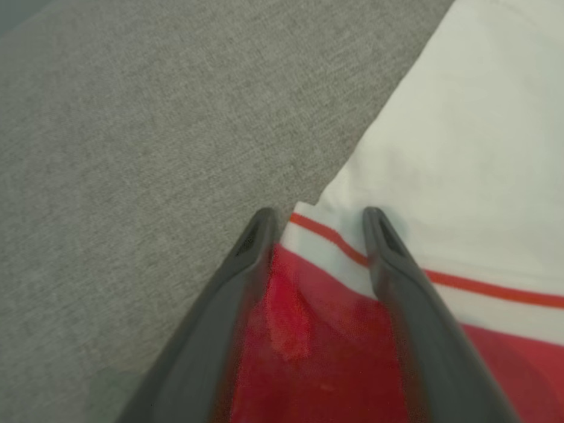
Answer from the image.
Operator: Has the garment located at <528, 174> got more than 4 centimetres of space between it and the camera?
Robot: Yes
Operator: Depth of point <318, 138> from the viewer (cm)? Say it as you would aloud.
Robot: Ten centimetres
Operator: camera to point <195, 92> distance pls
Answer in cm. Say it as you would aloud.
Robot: Twelve centimetres
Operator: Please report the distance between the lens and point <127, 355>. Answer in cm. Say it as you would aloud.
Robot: Eleven centimetres
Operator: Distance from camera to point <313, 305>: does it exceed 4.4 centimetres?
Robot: Yes
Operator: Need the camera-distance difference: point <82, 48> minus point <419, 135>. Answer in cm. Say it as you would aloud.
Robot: Four centimetres
